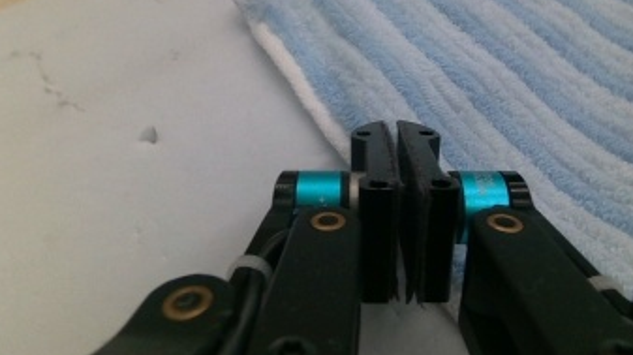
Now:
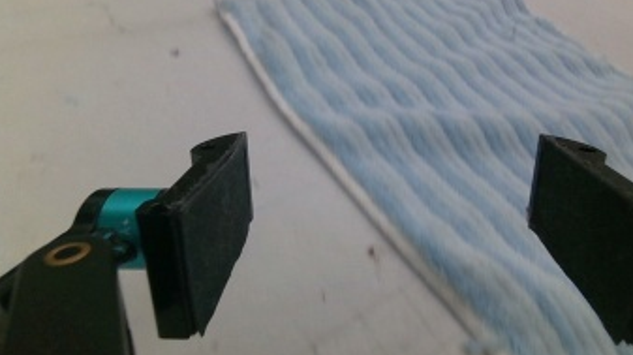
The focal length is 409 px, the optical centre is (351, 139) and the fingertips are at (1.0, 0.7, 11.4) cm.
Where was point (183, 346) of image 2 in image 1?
out of view
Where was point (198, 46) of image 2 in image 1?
[198, 114]
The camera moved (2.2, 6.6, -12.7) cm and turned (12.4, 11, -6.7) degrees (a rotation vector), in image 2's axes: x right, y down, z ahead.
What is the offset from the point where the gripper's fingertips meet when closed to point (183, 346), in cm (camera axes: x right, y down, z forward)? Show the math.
Match in image 1: out of view, so can't triangulate
Depth ≈ 12.7 cm
Right of the camera = (x - centre x) · depth / focal length = (183 - 351) · 12.7 / 409 = -5.2 cm
Down from the camera = (y - centre y) · depth / focal length = (346 - 139) · 12.7 / 409 = 6.4 cm
From the fingertips = (right, down, depth) - fingertips = (-5.2, 6.4, 12.7) - (1.0, 0.7, 11.4) = (-6.2, 5.7, 1.3) cm
If I closed now, would that point be between the fingertips? no
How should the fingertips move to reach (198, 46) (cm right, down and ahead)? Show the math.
Match in image 1: (198, 114)
Lens distortion: small
Without the rotation = (198, 114) rotated by (-12.4, -11, 6.7) degrees = (98, 180)
Disparity in y = 180 - 46 = 134 px
Pixels from centre = 180 - 139 = 41 px
Depth = (focal length · move down - pixels from centre · move ahead) / disparity = (409 · 6.6 - 41 · (-12.7)) / 134 = (2699.4 - (-520.7)) / 134 = 3220.1 / 134 = 24.0 cm
Right of the camera = (x - centre x) · depth / focal length = (198 - 351) · 24.0 / 409 = -9.0 cm
Down from the camera = (y - centre y) · depth / focal length = (46 - 139) · 24.0 / 409 = -5.5 cm
From the fingertips = (right, down, depth) - fingertips = (-9.0, -5.5, 24.0) - (1.0, 0.7, 11.4) = (-10.0, -6.2, 12.6) cm
If I closed now, would that point be between the fingertips? no
